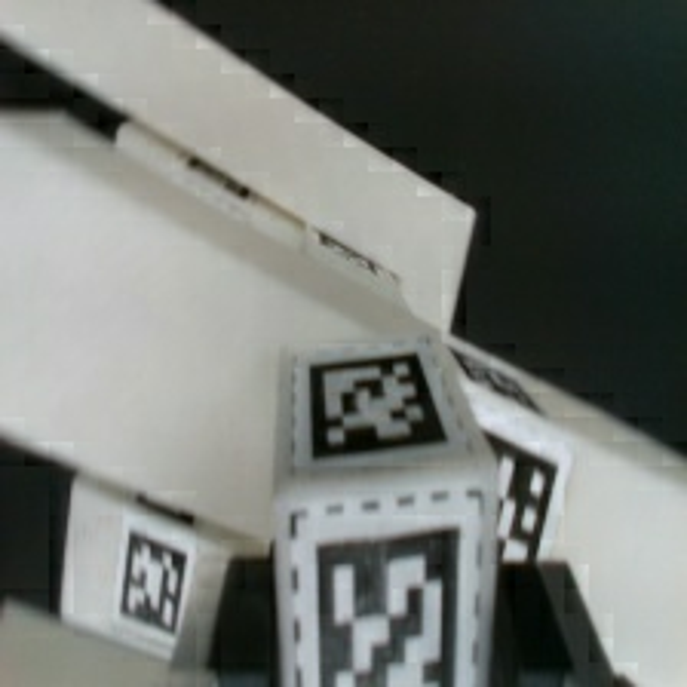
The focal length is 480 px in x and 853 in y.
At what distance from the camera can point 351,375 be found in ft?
0.262

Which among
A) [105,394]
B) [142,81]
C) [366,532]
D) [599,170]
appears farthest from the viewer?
[599,170]

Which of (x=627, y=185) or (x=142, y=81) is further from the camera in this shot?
(x=627, y=185)

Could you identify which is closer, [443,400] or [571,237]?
[443,400]

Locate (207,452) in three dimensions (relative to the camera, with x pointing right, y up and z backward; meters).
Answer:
(-0.029, -0.013, -0.099)

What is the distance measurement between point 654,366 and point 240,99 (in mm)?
178

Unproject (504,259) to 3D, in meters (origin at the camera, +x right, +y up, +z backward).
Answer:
(0.063, 0.018, -0.195)

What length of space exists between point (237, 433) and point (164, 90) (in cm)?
9.2

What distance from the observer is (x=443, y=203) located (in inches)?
6.78

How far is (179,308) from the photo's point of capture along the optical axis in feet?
0.312

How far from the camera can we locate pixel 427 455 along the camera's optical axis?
0.066 meters

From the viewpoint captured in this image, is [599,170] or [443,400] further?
[599,170]

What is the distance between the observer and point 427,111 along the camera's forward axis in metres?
0.186

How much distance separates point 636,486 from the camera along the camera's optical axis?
0.108 m

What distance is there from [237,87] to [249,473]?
9.0 cm

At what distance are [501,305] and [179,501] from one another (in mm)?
140

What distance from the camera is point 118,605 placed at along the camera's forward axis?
17.6cm

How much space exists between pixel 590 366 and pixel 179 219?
173mm

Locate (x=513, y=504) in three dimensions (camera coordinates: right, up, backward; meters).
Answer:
(0.036, -0.020, -0.105)

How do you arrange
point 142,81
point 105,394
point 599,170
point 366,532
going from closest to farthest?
1. point 366,532
2. point 105,394
3. point 142,81
4. point 599,170

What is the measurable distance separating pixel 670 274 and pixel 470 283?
84mm

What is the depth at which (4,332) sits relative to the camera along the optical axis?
0.092 metres

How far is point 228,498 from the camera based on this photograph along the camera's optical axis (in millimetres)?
101
